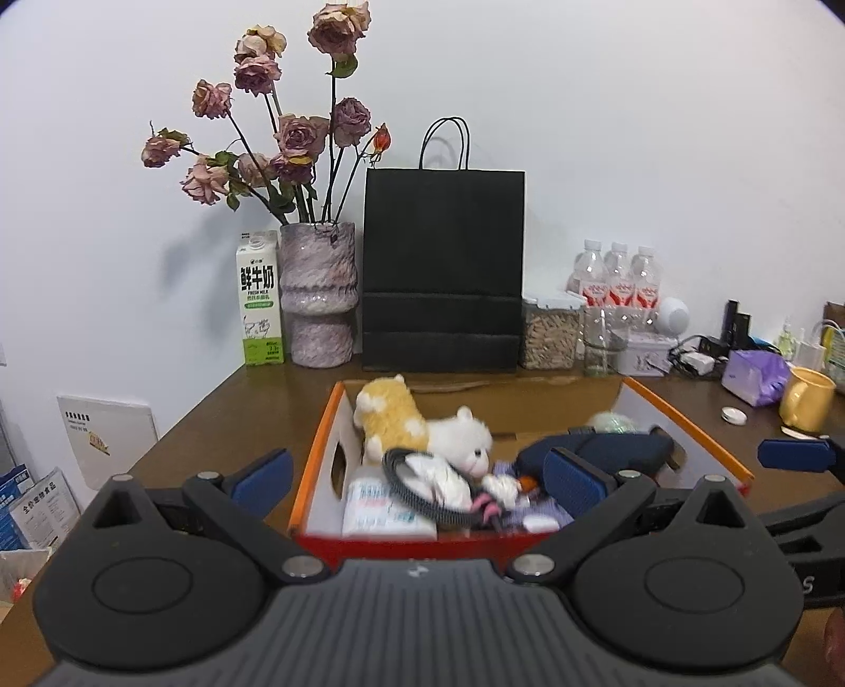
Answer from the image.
(1) Can you estimate how wide the flower vase at column 318, row 253 actually is?
Solution: Approx. 13 cm.
(2) depth of the milk carton at column 256, row 251
Solution: Approx. 61 cm.
(3) How long would a straight line from the milk carton at column 256, row 251 to the flower vase at column 318, row 253 be?
Solution: Approx. 12 cm.
(4) Looking at this photo, what's the depth of the flower vase at column 318, row 253?
Solution: Approx. 59 cm.
